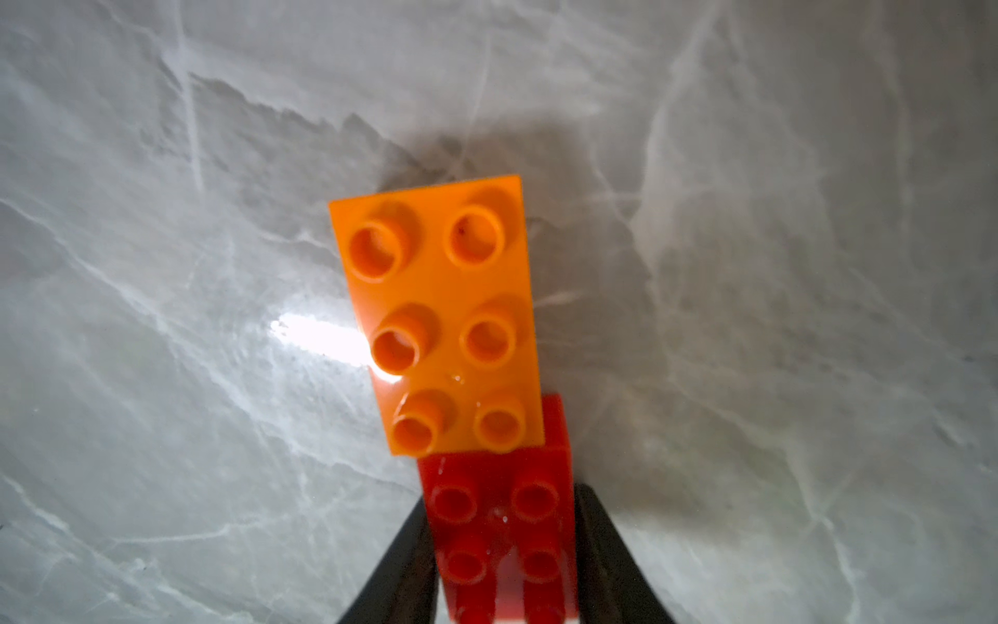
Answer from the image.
Measured from the camera, the red lego brick at (500, 501) is 7.6 centimetres away.
Per the wrist feed, pointing the jaws at the red lego brick at (500, 501) needs a move up.
